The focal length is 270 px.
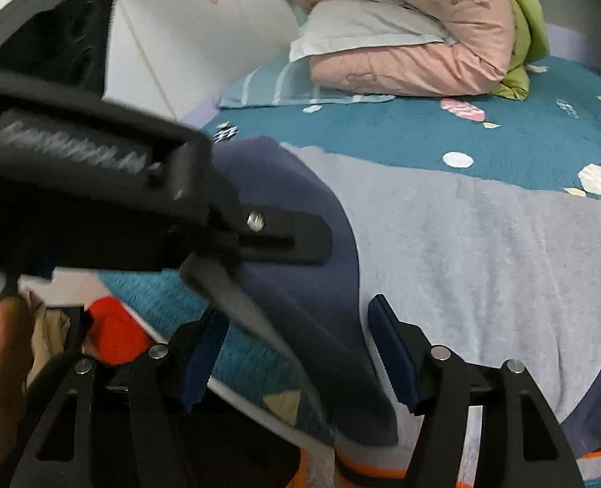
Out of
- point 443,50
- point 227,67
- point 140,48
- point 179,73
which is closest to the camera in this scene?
point 443,50

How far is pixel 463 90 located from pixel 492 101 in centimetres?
11.5

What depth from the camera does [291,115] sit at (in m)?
0.619

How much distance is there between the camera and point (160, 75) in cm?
53.0

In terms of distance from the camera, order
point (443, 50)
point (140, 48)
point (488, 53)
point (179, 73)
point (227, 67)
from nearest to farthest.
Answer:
point (488, 53), point (443, 50), point (140, 48), point (179, 73), point (227, 67)

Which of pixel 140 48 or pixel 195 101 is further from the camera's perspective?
pixel 195 101

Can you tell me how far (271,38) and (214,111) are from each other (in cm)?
41.0

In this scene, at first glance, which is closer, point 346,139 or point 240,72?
point 346,139

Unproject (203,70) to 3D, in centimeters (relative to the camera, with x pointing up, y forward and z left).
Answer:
(48.7, 62.8, 27.6)

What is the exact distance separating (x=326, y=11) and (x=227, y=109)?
41.7 centimetres

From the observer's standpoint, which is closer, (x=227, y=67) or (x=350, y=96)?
(x=350, y=96)

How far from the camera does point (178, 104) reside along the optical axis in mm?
601

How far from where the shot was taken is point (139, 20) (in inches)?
16.24

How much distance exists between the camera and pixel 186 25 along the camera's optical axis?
1.730ft

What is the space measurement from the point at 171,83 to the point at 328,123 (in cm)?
42.4

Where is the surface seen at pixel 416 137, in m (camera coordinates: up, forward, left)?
(0.184, 0.422, -0.204)

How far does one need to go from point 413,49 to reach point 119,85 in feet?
2.100

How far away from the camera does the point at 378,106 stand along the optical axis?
0.527 m

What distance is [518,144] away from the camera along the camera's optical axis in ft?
1.077

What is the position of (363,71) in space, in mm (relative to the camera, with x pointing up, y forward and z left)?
(342, 458, -127)

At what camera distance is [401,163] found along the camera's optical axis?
39.4 centimetres

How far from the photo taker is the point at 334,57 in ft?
1.514

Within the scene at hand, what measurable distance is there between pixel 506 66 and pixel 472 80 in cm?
8.4
